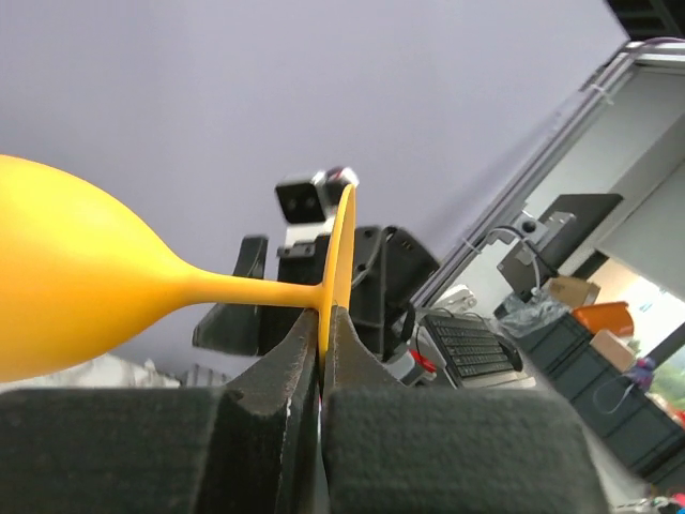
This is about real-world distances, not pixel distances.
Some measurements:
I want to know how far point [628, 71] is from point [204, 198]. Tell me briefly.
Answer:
That's roughly 72.0 centimetres.
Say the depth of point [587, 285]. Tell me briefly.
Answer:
It's 266.2 centimetres away.
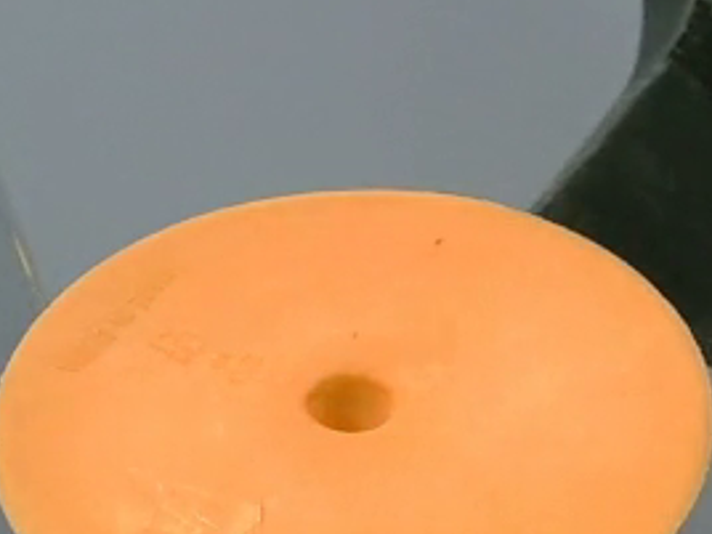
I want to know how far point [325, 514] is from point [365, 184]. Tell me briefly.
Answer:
That's roughly 60.0 centimetres.
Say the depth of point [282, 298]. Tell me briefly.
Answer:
It's 12.0 centimetres away.
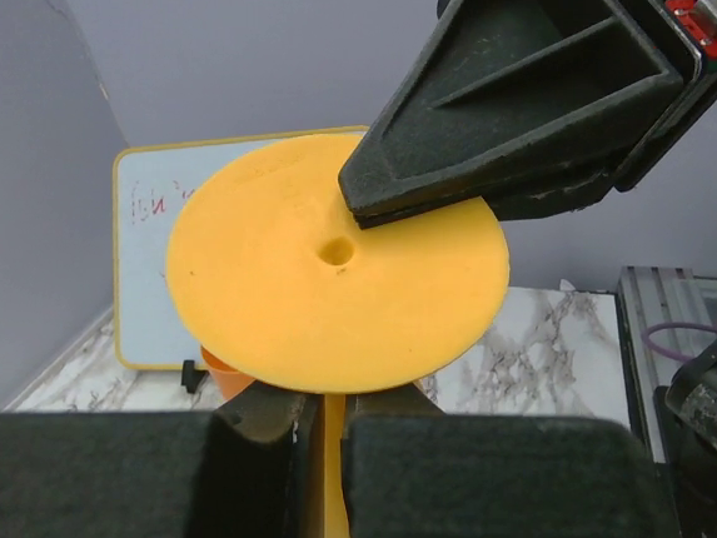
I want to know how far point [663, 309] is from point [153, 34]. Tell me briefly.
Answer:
That's roughly 75.6 centimetres.
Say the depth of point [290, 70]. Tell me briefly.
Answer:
It's 63.9 centimetres away.
